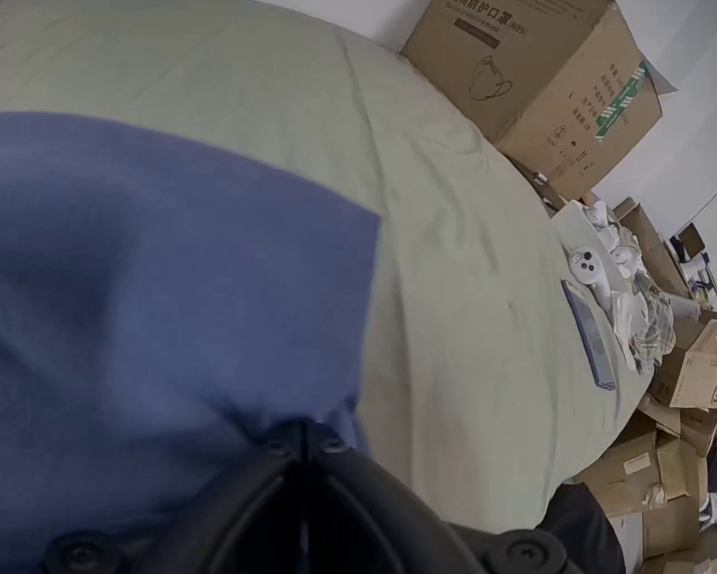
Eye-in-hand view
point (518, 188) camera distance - 21 inches.
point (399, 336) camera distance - 7 inches.
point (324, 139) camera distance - 10 inches.
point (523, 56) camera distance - 22 inches.
